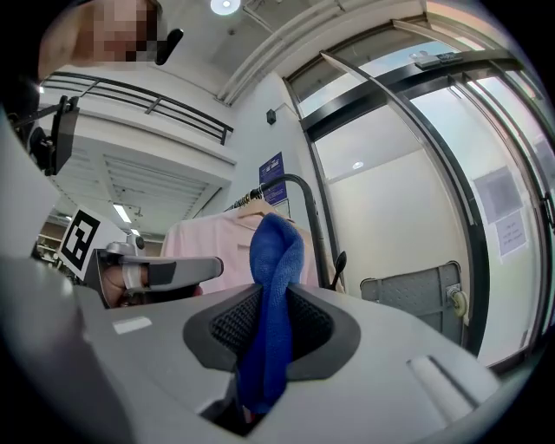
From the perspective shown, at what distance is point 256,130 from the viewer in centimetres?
147.3

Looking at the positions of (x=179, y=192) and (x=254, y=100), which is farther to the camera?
(x=179, y=192)

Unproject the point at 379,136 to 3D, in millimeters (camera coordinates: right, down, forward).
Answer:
(852, -697, 818)

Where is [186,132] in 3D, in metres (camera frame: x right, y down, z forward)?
(-1.093, -1.067, 1.230)

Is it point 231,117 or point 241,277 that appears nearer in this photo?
point 241,277

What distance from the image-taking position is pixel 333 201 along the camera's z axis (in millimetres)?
1036

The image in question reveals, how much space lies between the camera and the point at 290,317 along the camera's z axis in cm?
9.2

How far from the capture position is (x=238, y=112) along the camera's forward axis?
2237mm

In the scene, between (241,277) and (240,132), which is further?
(240,132)

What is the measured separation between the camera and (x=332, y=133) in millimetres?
1135

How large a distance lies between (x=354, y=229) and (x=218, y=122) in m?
2.771

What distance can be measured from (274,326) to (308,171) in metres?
1.032

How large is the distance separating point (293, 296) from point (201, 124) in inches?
112.09

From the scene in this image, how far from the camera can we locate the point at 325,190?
1.028 metres

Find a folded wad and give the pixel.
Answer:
(276,261)

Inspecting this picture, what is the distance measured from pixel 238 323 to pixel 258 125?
6.207 feet

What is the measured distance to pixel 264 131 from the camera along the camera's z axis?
133.3 centimetres

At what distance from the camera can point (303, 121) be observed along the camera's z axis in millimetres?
1257
